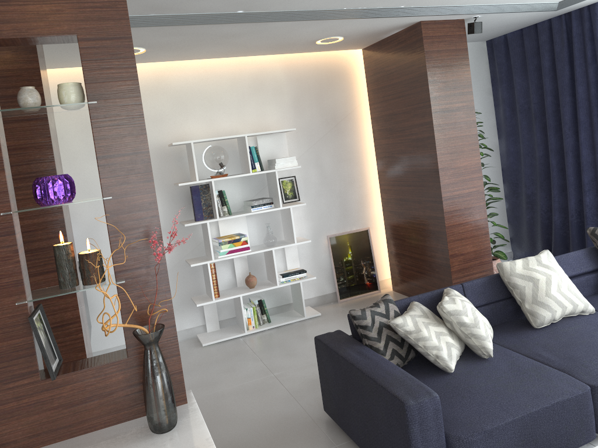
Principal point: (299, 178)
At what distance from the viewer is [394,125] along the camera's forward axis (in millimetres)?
4961

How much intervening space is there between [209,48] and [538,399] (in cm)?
339

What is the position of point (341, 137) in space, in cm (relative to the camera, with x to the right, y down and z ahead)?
(44, -42, 537)

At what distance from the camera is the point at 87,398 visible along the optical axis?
5.73 feet

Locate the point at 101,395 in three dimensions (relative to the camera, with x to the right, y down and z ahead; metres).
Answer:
(-0.68, 0.74, 1.76)

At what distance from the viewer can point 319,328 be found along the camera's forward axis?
15.2 ft

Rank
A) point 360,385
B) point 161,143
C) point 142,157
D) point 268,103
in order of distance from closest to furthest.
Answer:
point 142,157 < point 360,385 < point 161,143 < point 268,103

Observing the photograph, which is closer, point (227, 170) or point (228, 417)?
point (228, 417)

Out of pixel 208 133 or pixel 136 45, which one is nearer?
pixel 136 45

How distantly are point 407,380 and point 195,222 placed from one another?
2645mm

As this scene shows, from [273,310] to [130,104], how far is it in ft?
12.0

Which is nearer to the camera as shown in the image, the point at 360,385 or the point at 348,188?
the point at 360,385

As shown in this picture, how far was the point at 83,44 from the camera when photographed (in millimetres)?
1740

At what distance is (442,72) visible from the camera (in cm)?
443

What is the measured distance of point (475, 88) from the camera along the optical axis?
5846 mm

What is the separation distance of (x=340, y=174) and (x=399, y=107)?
97 cm

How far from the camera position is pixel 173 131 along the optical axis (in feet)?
15.6

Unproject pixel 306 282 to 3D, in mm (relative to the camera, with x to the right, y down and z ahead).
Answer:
(74, 1057, 5234)

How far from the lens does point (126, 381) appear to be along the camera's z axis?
5.89 feet

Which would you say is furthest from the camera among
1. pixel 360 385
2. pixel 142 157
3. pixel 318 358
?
pixel 318 358

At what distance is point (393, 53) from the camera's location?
189 inches

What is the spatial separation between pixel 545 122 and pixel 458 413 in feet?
12.7

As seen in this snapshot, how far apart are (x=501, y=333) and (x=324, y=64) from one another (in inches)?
124
